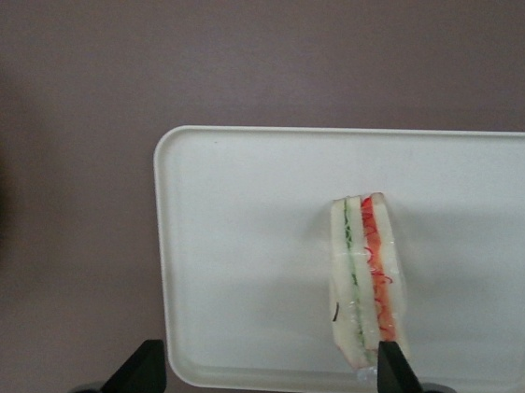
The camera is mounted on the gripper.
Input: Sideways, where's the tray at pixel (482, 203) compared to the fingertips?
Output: right by 0.179 m
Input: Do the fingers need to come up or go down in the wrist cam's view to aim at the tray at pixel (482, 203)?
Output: up
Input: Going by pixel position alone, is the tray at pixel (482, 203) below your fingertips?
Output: no
